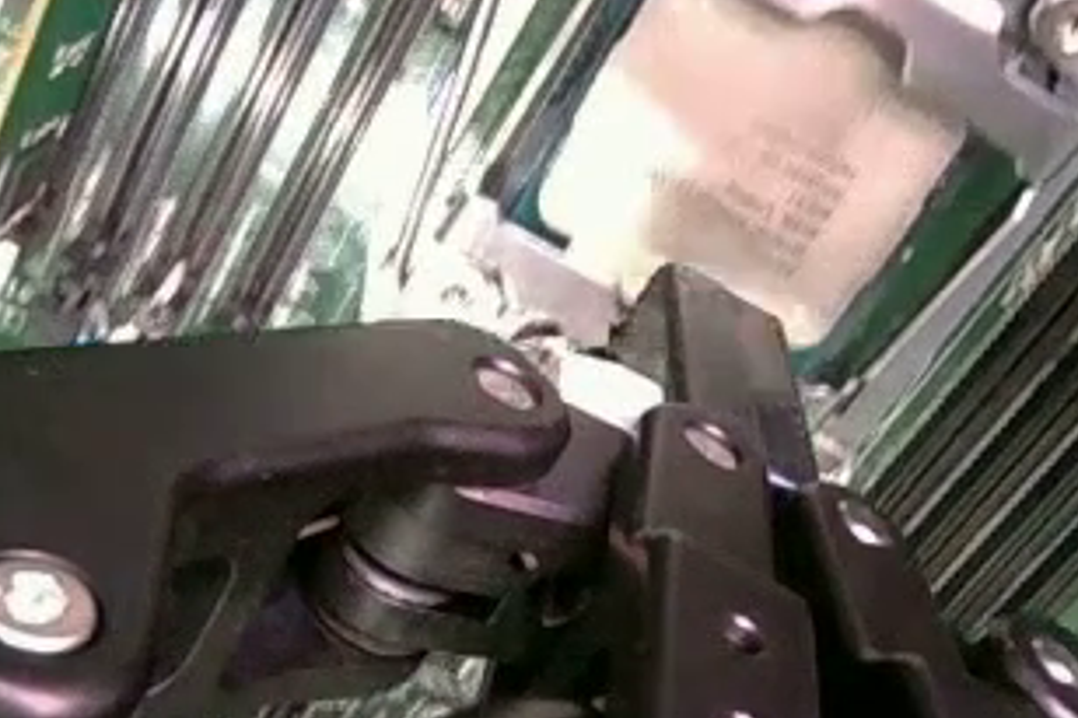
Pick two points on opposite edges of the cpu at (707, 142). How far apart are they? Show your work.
Actual span ≈ 4.4 cm
Edge pixels: (595, 77), (895, 251)
Span in pixels = √((895 - 595)² + (251 - 77)²) = 347 px
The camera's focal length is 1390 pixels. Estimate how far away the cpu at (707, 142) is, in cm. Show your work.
Depth = focal length × actual span / span in pixels = 1390 × 4.4 / 347 = 17.6 cm
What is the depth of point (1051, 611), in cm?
21.5
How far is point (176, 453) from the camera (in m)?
0.090
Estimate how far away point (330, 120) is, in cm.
17.8
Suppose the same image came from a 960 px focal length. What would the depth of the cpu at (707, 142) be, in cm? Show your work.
Depth = focal length × actual span / span in pixels = 960 × 4.4 / 347 = 12.2 cm
